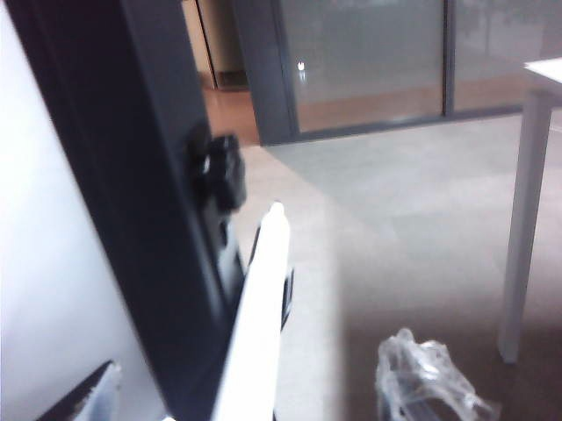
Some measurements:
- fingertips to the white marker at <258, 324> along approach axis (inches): 1.0
